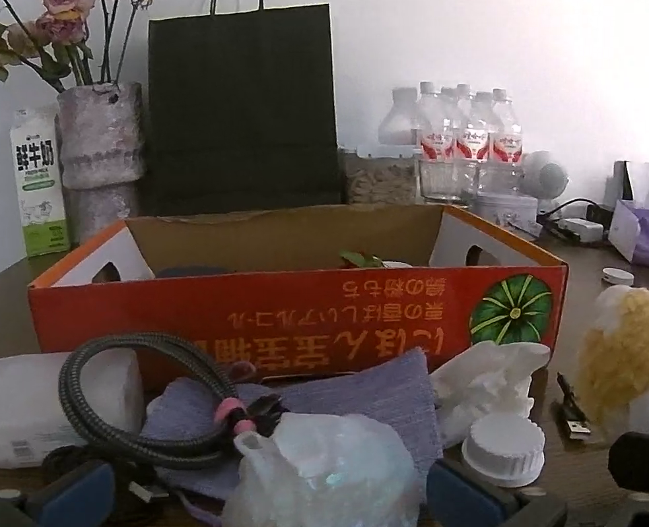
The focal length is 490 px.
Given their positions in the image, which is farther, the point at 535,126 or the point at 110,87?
the point at 535,126

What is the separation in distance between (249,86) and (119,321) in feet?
1.518

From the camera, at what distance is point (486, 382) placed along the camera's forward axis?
219 millimetres

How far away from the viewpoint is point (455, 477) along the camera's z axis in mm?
118

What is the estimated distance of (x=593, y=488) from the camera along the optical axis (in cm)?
19.2

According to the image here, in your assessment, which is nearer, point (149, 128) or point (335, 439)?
point (335, 439)

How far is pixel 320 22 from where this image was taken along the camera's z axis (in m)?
0.608

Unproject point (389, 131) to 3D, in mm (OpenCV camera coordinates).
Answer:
(106, -212, 767)

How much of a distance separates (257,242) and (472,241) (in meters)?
0.206

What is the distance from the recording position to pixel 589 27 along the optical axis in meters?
0.740

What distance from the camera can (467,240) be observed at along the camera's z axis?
1.435 feet

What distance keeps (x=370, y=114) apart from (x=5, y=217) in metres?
0.649

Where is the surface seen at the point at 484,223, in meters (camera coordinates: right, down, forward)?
(0.138, -0.037, 0.413)

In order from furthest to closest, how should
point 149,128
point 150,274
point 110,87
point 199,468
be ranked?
point 149,128, point 110,87, point 150,274, point 199,468

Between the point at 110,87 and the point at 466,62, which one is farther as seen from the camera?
the point at 466,62

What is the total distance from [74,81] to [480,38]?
0.641 metres

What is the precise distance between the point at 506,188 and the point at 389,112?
221 millimetres

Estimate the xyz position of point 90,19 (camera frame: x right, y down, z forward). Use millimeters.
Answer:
(-335, -385, 620)

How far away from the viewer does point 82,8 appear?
1.670 feet

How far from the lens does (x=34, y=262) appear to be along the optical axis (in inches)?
24.68

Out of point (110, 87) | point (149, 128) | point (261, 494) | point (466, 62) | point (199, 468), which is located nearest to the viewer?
point (261, 494)

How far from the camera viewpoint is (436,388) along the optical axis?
0.763ft

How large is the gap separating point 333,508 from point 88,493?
0.222ft
